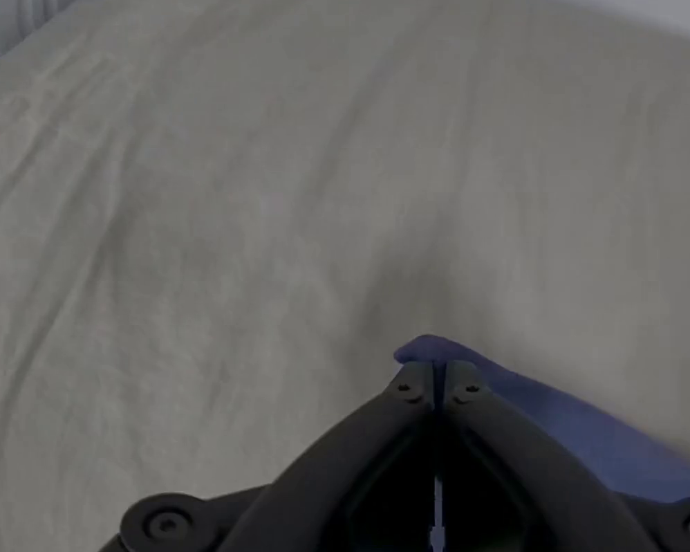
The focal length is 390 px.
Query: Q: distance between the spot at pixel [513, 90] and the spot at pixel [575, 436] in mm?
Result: 376
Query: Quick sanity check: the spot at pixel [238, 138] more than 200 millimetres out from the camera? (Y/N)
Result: Y
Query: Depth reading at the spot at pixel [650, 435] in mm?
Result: 204
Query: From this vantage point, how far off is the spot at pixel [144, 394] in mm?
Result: 238
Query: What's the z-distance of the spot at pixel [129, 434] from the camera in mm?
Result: 225
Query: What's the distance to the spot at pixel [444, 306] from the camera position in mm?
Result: 263
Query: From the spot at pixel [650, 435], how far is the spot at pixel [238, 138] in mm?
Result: 415
